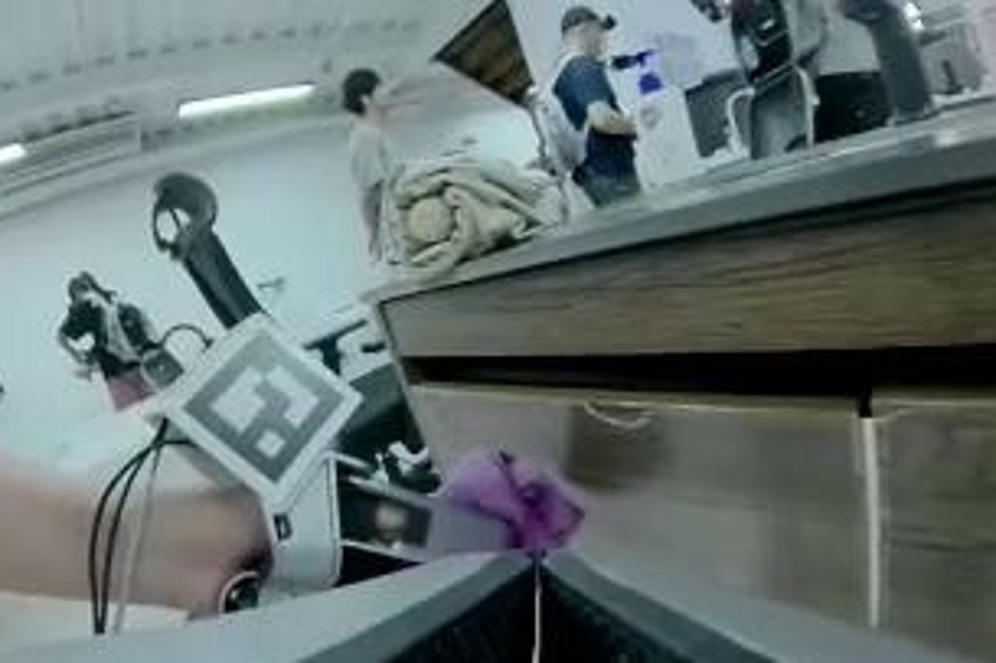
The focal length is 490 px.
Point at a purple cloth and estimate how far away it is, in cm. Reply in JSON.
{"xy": [491, 485], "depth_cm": 27.0}
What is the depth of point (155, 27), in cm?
255.0
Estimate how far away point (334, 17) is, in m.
3.52
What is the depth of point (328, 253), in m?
4.84
